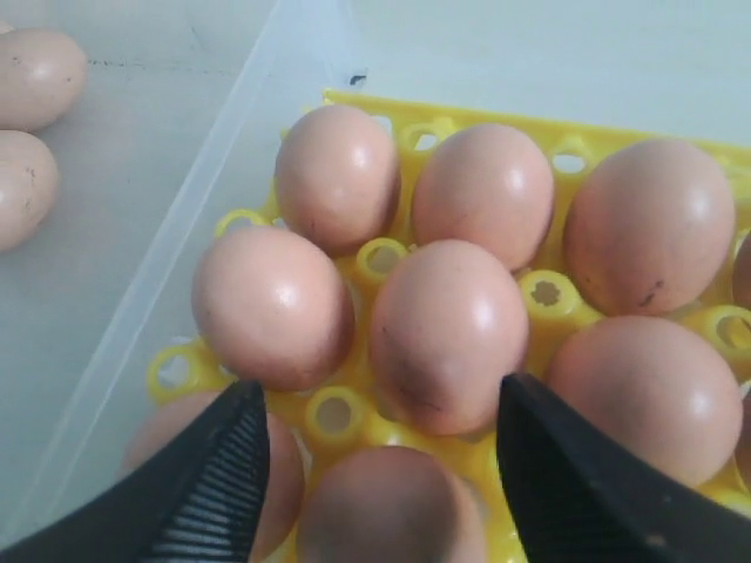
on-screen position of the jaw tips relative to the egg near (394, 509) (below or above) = above
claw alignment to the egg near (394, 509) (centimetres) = right 0.2 and down 1.3
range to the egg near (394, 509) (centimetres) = 11.4
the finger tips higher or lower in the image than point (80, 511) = higher
